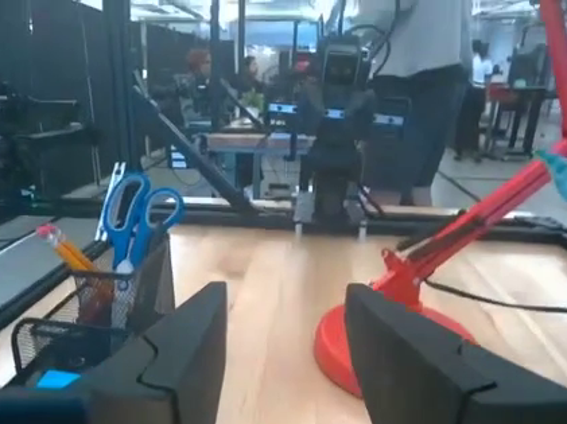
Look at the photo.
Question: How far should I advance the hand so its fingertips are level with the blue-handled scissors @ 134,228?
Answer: 30.9 cm

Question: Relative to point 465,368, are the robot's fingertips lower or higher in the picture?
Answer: Higher

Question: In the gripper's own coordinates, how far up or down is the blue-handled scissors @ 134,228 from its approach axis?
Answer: Down 7.9 cm

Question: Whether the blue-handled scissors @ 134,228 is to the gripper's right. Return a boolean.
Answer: False

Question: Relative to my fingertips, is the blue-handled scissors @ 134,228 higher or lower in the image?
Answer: Higher

